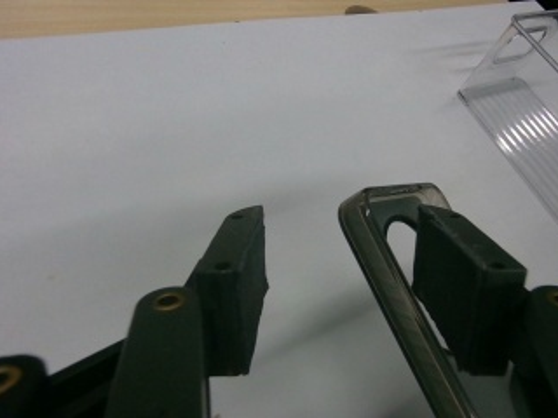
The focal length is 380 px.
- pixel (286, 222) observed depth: 228 millimeters.
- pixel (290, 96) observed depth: 279 millimeters.
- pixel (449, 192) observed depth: 268 millimeters.
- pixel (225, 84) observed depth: 271 millimeters.
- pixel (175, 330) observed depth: 63 millimeters.
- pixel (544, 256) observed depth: 258 millimeters.
